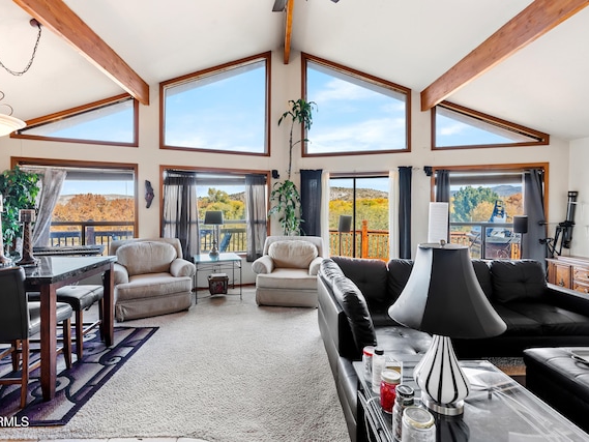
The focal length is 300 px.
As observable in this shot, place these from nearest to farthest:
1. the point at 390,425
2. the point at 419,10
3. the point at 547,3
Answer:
the point at 390,425 → the point at 547,3 → the point at 419,10

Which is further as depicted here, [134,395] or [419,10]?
[419,10]

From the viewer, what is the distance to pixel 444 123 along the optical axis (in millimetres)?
5292

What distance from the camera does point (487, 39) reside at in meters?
3.57

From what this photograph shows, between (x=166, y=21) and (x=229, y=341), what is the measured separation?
12.5 ft

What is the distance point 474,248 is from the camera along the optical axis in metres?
5.28

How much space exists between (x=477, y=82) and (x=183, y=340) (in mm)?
5078

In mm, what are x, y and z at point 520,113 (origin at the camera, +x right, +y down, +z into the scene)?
(3364, -1610, 4581)

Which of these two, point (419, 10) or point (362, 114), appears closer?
point (419, 10)

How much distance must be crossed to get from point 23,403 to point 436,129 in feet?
20.2

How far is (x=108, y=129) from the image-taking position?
15.5 feet

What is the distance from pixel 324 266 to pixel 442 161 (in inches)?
137

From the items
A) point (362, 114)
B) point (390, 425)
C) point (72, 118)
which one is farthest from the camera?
point (362, 114)

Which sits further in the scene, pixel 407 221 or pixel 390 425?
pixel 407 221

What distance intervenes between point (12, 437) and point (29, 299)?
149 centimetres

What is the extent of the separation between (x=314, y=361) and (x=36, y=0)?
392 cm

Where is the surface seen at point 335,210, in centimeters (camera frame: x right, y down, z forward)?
(77, -20, 571)

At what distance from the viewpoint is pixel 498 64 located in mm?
3687

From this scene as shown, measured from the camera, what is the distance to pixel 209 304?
4.35m

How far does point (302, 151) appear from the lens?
555 centimetres

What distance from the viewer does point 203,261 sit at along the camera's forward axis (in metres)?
4.51

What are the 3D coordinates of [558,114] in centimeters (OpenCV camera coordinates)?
(363, -147, 424)

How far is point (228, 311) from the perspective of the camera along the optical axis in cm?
410
